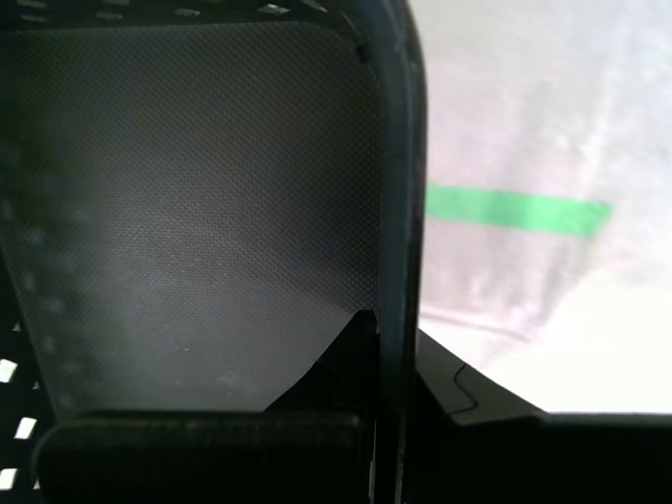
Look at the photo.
**Question:** Check: the spot at pixel <327, 182> nearer than 30 centimetres to camera? (yes/no)
**Answer:** yes

**Question:** Check: the spot at pixel <541, 268> nearer than 40 centimetres to camera? (yes/no)
**Answer:** yes

**Question:** Check: the spot at pixel <512, 323> nearer than 60 centimetres to camera? (yes/no)
**Answer:** yes

**Question:** Check: the spot at pixel <43, 39> nearer than 9 centimetres to camera? (yes/no)
**Answer:** no

**Question:** Check: the spot at pixel <251, 69> nearer than 5.5 centimetres to camera? (yes/no)
**Answer:** no

